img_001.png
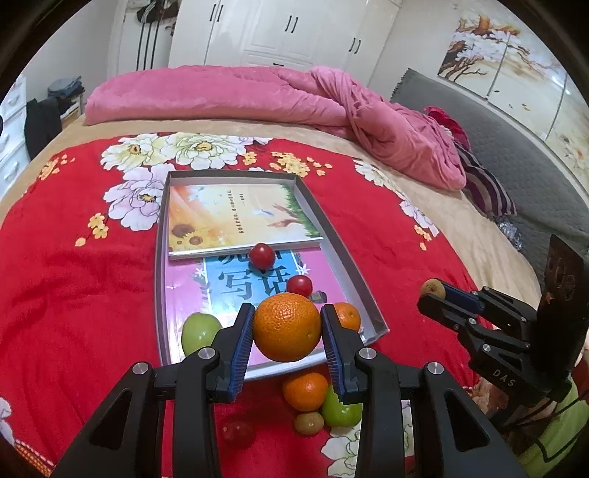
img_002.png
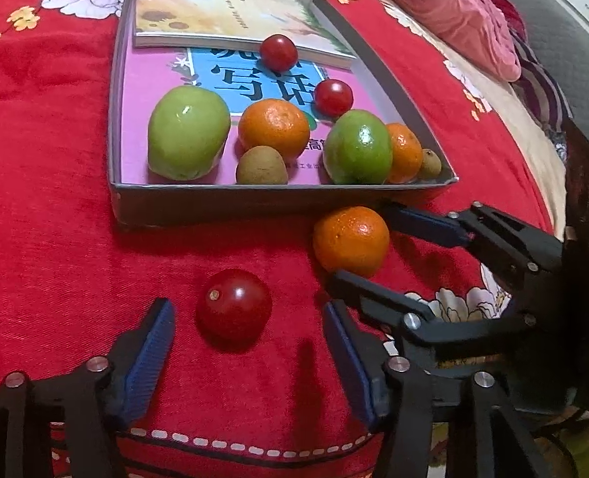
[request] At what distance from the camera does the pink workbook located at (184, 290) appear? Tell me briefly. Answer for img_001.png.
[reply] Roughly 220 mm from the viewpoint.
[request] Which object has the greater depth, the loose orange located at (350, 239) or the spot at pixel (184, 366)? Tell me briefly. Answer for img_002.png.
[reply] The more distant is the loose orange located at (350, 239).
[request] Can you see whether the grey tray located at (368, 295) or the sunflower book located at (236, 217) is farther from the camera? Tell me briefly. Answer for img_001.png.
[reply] It would be the sunflower book.
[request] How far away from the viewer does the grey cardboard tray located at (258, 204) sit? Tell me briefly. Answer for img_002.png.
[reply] Looks like 137 mm.
